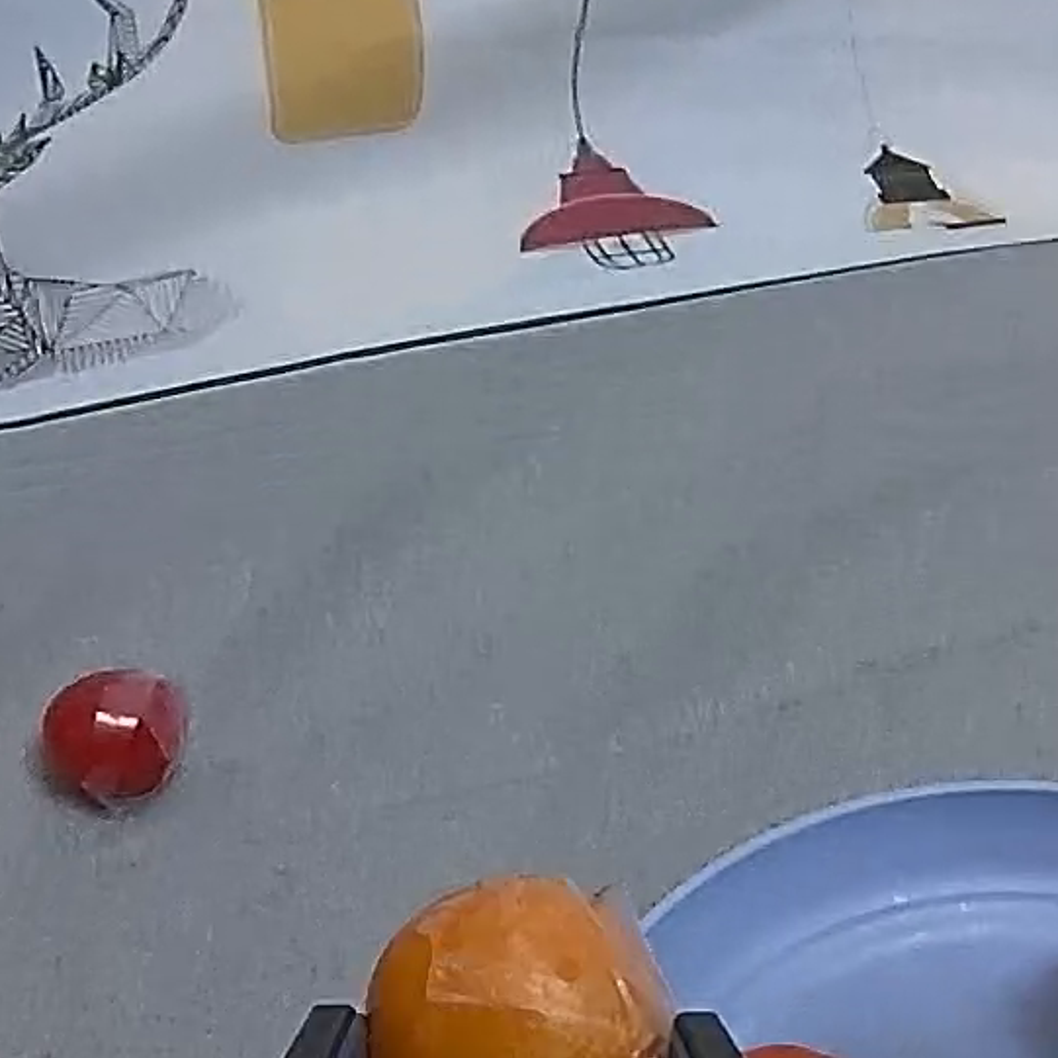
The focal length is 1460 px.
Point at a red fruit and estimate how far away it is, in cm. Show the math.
Location: (116, 730)
Endpoints: (112, 669), (112, 808)
Span in pixels = 808 - 669 = 139 px
Real span: about 3.2 cm
Distance = focal length * real span / span in pixels = 1460 * 3.2 / 139 = 33.6 cm
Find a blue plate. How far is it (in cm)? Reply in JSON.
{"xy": [910, 933], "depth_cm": 29.0}
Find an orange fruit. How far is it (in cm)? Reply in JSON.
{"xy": [519, 1004], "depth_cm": 14.6}
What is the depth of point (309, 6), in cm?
52.1
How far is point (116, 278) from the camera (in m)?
0.519
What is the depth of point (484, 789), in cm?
33.4
